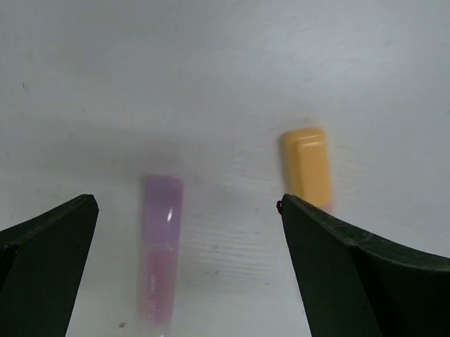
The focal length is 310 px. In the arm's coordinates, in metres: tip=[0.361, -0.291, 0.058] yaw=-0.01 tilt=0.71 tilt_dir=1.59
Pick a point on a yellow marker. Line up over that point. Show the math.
Yellow marker: pixel (305, 145)
Spot straight below the gripper: (192, 181)
Offset right in the image ≈ 0.064 m
Offset up in the image ≈ 0.024 m
Image right, in the arm's axes = (cos(yaw), sin(yaw)) = (cos(-0.01), sin(-0.01)) = (1.000, -0.010)
Image up, in the arm's axes = (-sin(yaw), cos(yaw)) = (0.010, 1.000)
Move = offset right × image right + offset up × image up = 0.064 × (1.000, -0.010) + 0.024 × (0.010, 1.000) = (0.064, 0.023) m
Goal = tip + move = (0.361, -0.291) + (0.064, 0.023) = (0.425, -0.268) m
Length of the move = √(0.064² + 0.023²) = 0.068 m
Lined up before the move (within 0.02 m)? 0.068 ≥ 0.02, so no
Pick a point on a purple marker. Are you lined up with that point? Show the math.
Purple marker: pixel (163, 190)
Spot straight below the gripper: (192, 181)
Offset right in the image ≈ -0.018 m
Offset up in the image ≈ -0.004 m
Image right, in the arm's axes = (cos(yaw), sin(yaw)) = (cos(-0.01), sin(-0.01)) = (1.000, -0.010)
Image up, in the arm's axes = (-sin(yaw), cos(yaw)) = (0.010, 1.000)
Move = offset right × image right + offset up × image up = -0.018 × (1.000, -0.010) + (-0.004) × (0.010, 1.000) = (-0.018, -0.004) m
Goal = tip + move = (0.361, -0.291) + (-0.018, -0.004) = (0.343, -0.295) m
Length of the move = √((-0.018)² + (-0.004)²) = 0.018 m
Lined up (within 0.02 m)? 0.018 < 0.02, so yes
